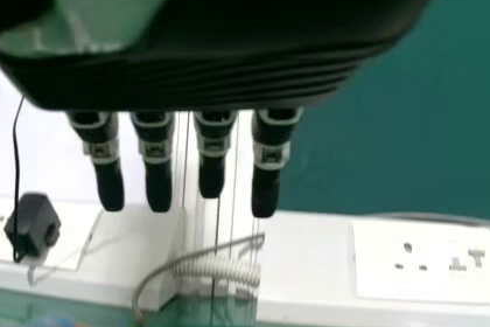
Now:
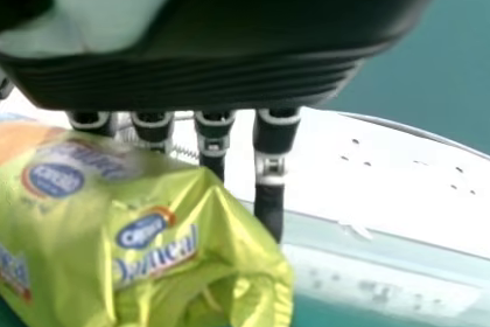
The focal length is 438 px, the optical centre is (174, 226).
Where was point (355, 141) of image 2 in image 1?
[407, 246]
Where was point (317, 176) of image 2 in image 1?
[374, 290]
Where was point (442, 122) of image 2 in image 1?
out of view
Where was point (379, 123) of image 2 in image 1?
[429, 219]
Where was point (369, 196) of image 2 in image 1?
[429, 301]
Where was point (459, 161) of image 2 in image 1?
out of view
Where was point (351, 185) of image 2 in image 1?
[410, 292]
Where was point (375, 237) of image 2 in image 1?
out of view
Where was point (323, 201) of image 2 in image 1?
[384, 315]
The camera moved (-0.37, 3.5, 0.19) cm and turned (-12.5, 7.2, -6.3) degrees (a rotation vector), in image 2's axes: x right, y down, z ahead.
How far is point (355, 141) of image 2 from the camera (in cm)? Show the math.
Same point in image 1: (407, 246)
Lens distortion: too large to triangulate
Estimated depth ≈ 40.0 cm
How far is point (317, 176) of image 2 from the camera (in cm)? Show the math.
Same point in image 1: (374, 290)
Lens distortion: too large to triangulate
Estimated depth ≈ 38.2 cm
